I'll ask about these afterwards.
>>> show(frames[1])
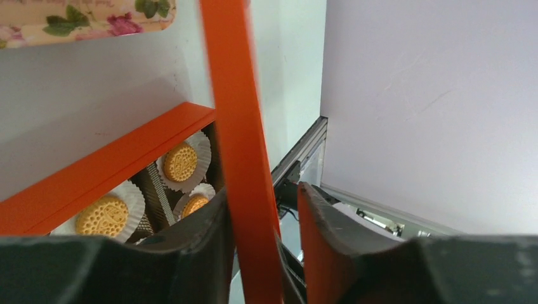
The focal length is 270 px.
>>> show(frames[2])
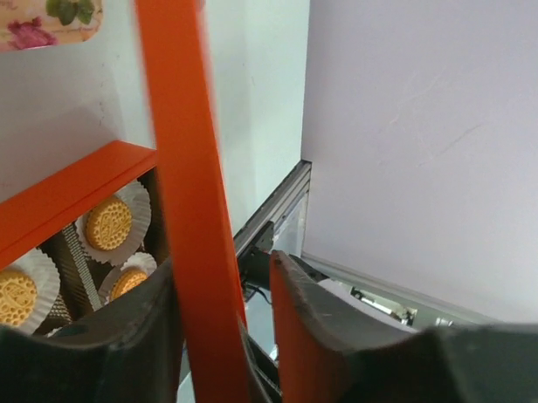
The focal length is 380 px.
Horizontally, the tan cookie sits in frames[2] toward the left.
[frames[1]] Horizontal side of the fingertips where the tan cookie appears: left
